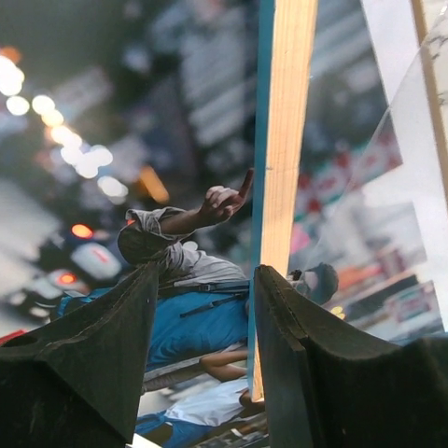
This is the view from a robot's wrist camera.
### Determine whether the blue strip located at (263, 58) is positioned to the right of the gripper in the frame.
yep

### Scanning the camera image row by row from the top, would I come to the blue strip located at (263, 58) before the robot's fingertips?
yep

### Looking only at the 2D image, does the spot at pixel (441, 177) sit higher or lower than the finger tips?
higher

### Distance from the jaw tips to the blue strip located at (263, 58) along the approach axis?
~5.2 centimetres

